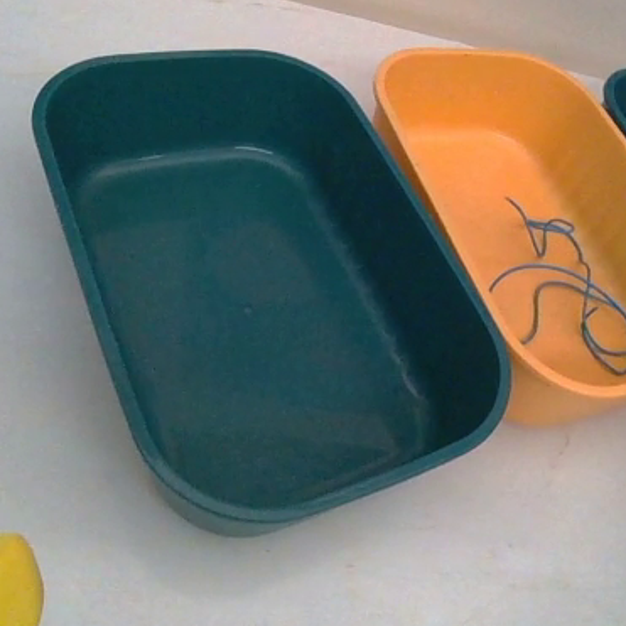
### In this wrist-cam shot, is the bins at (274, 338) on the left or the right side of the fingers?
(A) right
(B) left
B

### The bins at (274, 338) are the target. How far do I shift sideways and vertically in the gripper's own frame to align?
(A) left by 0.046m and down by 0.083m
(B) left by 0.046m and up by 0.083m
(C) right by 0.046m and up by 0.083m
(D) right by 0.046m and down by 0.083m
A

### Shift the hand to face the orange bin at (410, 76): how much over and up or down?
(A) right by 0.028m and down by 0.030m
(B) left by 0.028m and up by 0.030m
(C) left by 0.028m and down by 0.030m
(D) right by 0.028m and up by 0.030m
D

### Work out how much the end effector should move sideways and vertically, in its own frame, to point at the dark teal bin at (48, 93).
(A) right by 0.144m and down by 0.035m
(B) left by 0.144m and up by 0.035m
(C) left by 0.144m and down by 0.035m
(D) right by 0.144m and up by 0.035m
B

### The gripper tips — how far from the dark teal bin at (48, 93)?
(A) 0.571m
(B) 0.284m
B

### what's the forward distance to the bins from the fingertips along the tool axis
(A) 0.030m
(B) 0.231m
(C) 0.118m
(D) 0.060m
B

